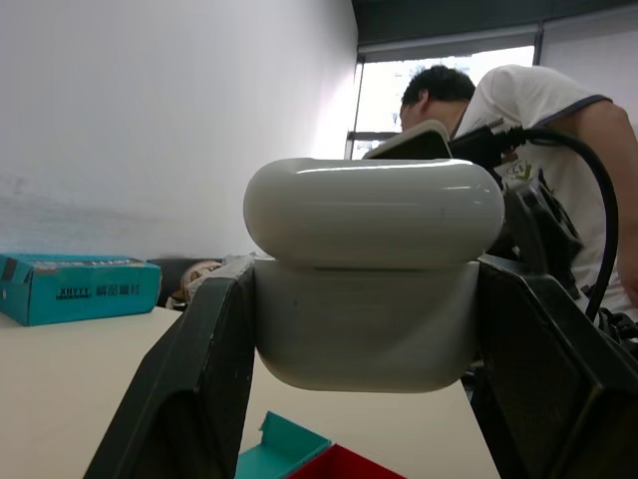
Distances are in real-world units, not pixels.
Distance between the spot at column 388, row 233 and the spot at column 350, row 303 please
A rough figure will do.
2 centimetres.

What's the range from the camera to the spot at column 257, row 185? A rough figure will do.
8 centimetres.

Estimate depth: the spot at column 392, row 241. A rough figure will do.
8 centimetres.

